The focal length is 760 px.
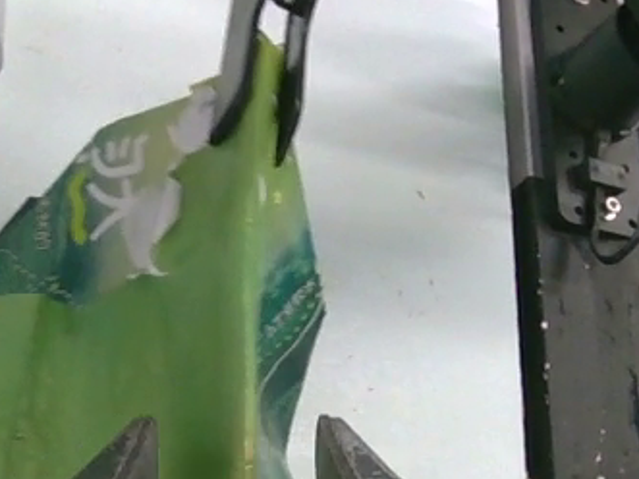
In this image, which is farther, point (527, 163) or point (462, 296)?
point (527, 163)

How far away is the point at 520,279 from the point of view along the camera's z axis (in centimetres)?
47.0

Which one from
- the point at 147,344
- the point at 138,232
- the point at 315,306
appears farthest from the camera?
the point at 315,306

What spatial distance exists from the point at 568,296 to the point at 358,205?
139 millimetres

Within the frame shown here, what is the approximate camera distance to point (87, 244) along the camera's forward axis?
0.728 feet

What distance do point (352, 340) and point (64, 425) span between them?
21.8cm

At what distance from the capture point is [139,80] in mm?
416

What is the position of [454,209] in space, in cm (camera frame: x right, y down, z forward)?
(7.9, -1.6, 46.2)

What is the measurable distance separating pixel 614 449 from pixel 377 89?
0.822 feet

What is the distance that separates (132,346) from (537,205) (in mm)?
346

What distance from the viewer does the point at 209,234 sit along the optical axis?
7.45 inches

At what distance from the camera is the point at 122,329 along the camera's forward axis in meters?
0.198

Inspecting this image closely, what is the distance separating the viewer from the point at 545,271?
465mm

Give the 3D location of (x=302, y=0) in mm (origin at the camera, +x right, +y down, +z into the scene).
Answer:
(-5, -62, 207)

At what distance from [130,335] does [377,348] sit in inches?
8.82

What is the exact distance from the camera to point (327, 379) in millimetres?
382

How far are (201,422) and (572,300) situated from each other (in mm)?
346

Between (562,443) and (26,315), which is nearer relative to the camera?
(26,315)

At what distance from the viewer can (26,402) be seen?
20.8 cm

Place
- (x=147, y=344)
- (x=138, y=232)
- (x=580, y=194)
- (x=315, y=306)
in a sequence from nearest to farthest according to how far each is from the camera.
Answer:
(x=147, y=344) < (x=138, y=232) < (x=315, y=306) < (x=580, y=194)

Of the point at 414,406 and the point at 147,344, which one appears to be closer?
the point at 147,344

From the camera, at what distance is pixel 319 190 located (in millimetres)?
430

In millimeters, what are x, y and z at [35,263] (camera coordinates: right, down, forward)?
(-89, 7, 230)
